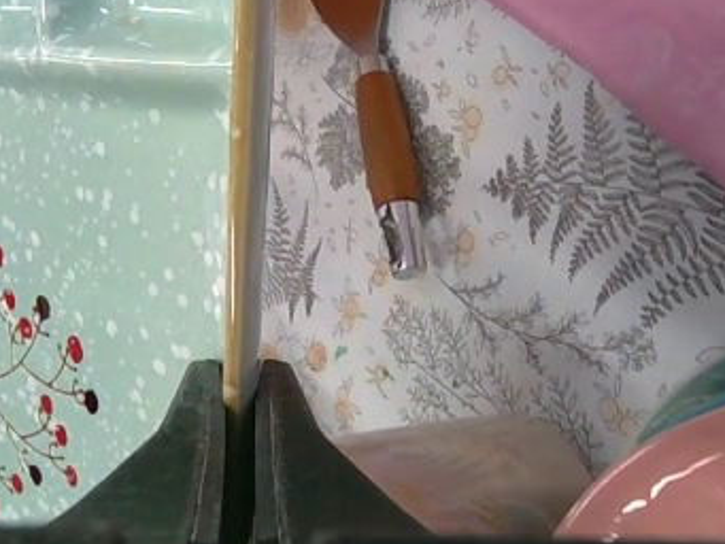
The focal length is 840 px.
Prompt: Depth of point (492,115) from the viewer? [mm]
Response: 401 mm

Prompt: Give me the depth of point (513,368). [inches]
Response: 15.4 in

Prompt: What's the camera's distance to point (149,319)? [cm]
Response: 16.4 cm

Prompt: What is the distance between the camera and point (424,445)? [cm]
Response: 32.6 cm

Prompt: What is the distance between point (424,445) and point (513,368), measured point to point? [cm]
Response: 8.3 cm

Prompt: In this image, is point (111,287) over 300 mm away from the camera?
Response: nope

